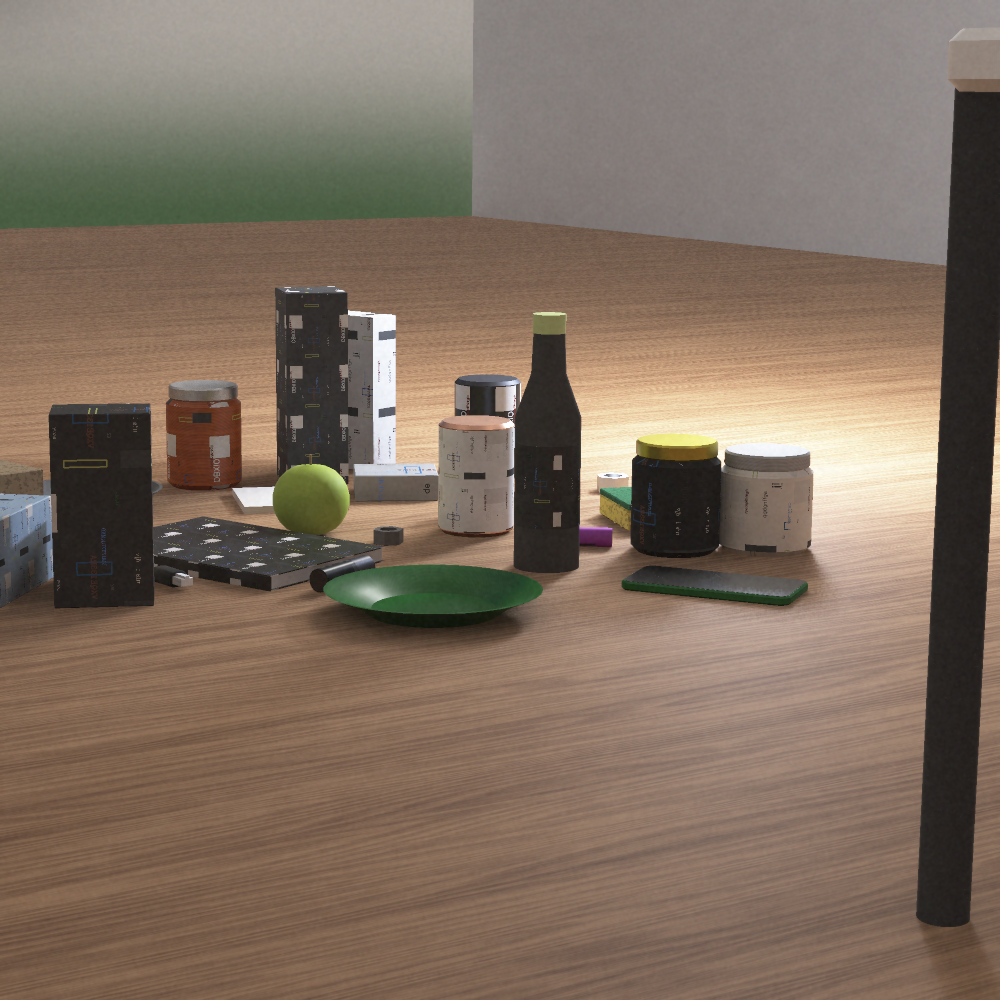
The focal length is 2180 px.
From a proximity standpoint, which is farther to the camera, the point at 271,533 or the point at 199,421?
the point at 199,421

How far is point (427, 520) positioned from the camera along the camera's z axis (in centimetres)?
220.0

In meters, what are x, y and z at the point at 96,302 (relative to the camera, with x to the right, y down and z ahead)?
(-0.805, -0.394, 4.353)

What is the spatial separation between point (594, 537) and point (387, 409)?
47.5 centimetres

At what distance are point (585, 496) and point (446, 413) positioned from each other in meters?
0.616

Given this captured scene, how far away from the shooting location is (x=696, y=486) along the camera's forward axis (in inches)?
79.46

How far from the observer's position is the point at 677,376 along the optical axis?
331.5 centimetres

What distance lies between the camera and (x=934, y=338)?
3.853 m

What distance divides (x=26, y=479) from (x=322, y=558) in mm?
337

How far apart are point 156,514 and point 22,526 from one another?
36.8 centimetres

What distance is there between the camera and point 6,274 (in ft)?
16.297

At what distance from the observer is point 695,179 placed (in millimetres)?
6300

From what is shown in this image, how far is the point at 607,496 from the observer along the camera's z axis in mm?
2211

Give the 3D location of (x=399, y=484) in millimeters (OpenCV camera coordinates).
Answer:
(-106, -16, 2297)

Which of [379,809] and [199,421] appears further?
[199,421]

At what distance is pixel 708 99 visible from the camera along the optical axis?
6.215 metres
